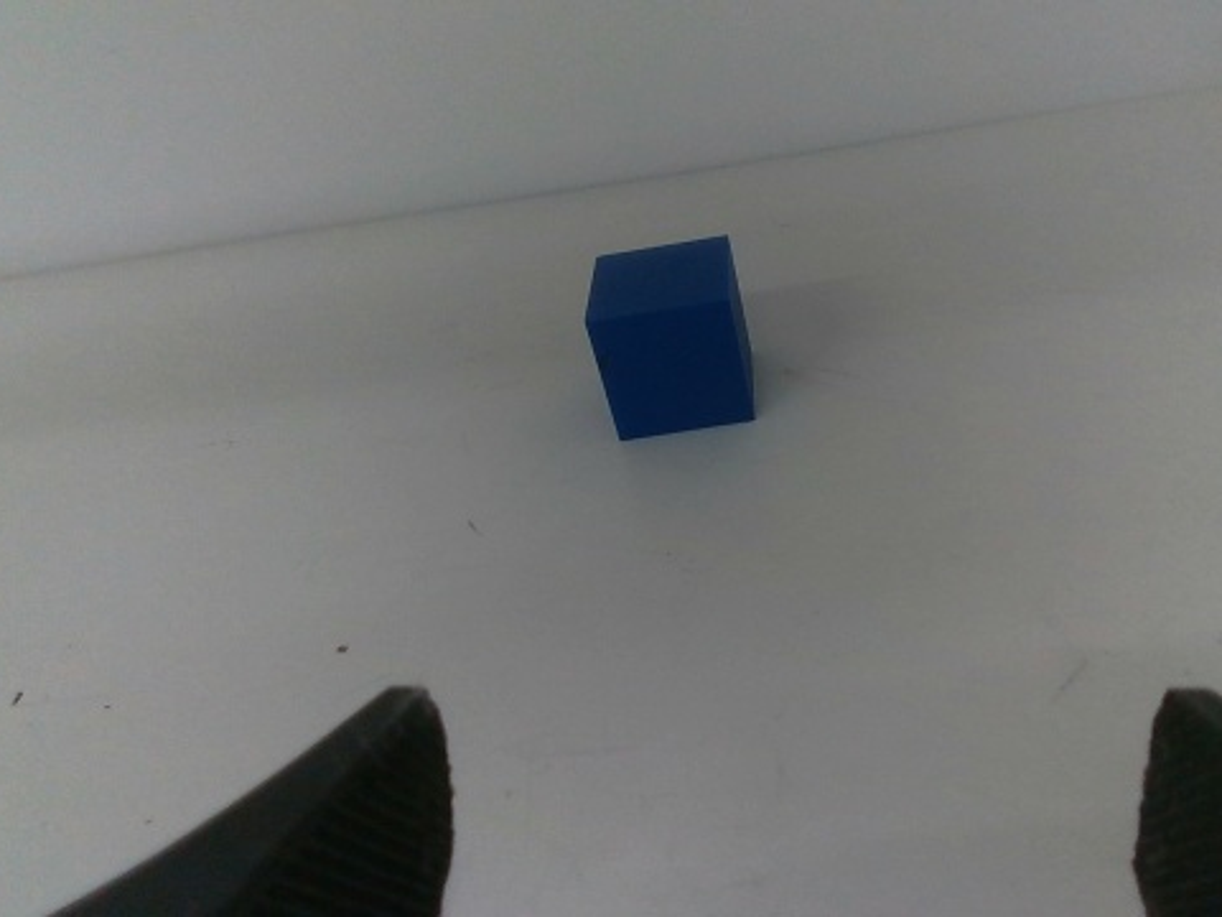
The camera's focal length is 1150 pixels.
Q: What gripper opening do I need for the blue cube @ (668, 332)?
A: I'd estimate 5.3 cm.
